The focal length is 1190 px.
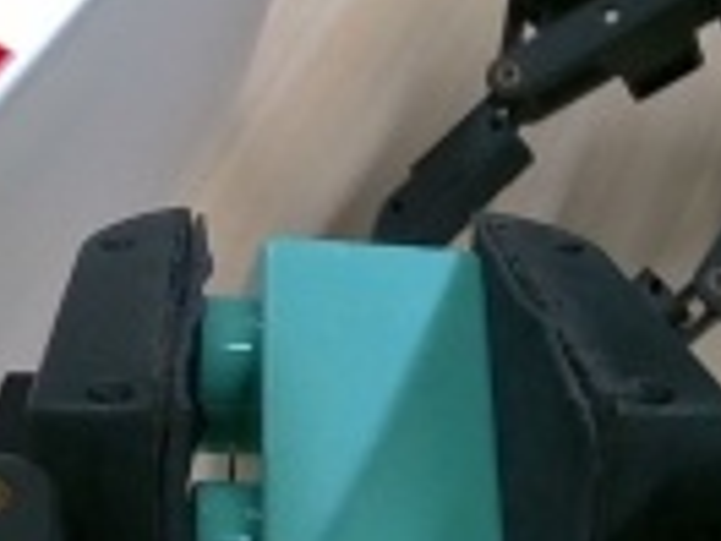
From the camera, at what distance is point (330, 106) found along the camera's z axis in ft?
1.074

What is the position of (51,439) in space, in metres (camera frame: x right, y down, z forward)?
(-0.019, 0.010, 0.069)

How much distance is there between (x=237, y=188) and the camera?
30.5 centimetres

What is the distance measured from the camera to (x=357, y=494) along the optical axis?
83mm

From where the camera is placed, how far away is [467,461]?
0.281ft

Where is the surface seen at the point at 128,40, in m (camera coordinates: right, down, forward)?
(-0.032, -0.032, 0.161)

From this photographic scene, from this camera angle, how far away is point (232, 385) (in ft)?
0.301

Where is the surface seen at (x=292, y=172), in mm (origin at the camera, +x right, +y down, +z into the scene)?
(-19, -26, 312)

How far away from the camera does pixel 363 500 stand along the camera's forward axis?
0.083 metres

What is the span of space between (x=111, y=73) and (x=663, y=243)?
20.7cm

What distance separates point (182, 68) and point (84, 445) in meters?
0.148

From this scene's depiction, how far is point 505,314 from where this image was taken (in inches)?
3.39

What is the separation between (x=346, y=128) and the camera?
32.5cm

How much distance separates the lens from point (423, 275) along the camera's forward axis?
3.65 inches
